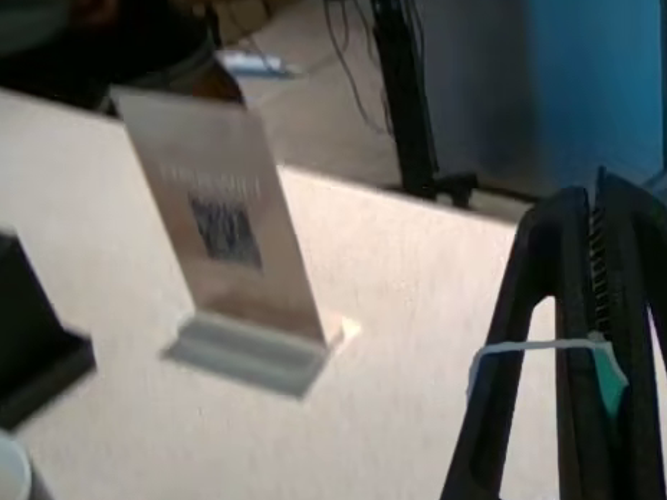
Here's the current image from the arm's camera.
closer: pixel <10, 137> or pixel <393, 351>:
pixel <393, 351>
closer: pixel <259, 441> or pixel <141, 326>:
pixel <259, 441>
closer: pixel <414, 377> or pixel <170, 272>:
pixel <414, 377>
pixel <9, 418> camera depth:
55.9 cm
